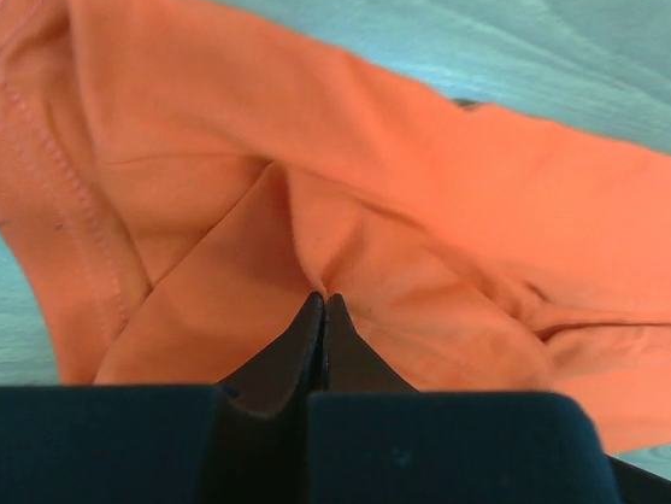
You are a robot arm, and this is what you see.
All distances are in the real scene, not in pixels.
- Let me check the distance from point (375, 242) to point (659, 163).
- Approx. 0.182 metres.
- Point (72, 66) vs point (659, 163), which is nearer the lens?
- Point (72, 66).
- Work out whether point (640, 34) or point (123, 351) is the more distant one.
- Point (640, 34).
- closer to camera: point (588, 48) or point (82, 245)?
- Point (82, 245).
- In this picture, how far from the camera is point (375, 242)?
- Approx. 0.190 metres.
